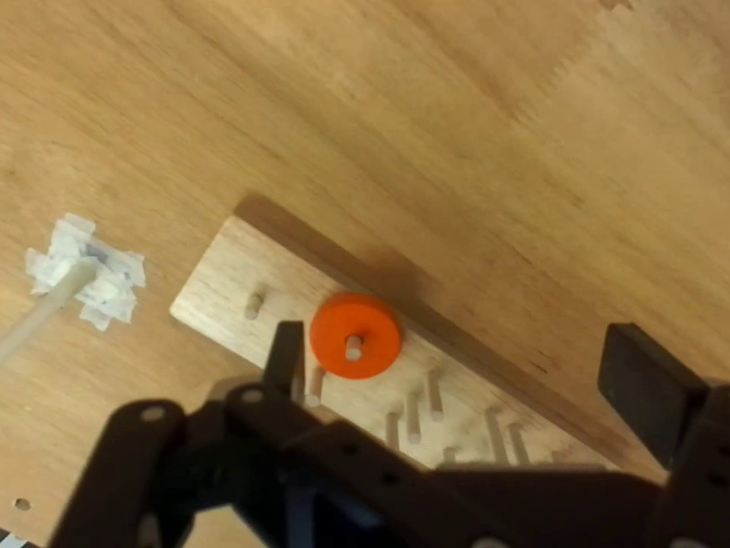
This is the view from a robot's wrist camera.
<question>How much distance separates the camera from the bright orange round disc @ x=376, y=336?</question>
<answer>214 millimeters.</answer>
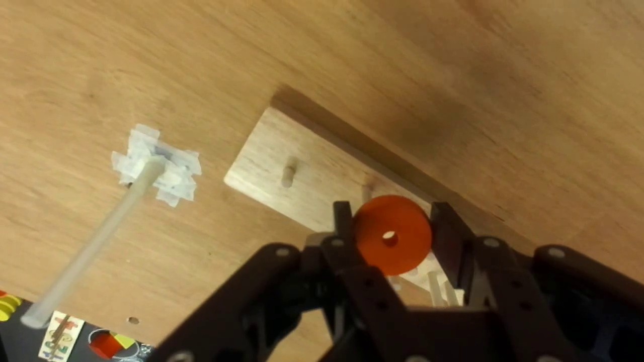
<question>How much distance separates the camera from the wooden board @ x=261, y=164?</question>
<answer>191 millimeters.</answer>
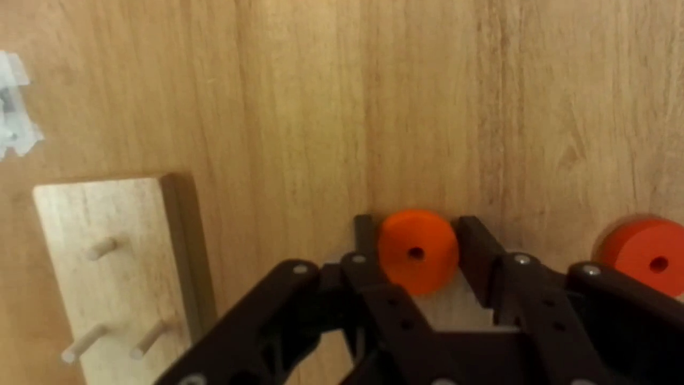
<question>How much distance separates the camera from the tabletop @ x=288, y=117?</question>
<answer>160 millimeters.</answer>
